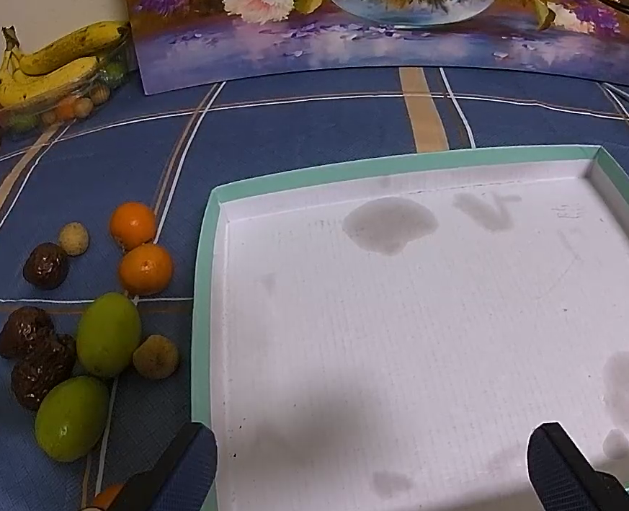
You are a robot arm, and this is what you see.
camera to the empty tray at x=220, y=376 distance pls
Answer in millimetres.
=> Approx. 227 mm.
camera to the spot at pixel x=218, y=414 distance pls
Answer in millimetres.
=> Approx. 213 mm.
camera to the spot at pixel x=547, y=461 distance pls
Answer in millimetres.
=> Approx. 83 mm.
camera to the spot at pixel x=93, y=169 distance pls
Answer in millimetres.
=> Approx. 387 mm.
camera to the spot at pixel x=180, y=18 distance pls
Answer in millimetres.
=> Approx. 424 mm.
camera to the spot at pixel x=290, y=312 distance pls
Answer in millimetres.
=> Approx. 251 mm.
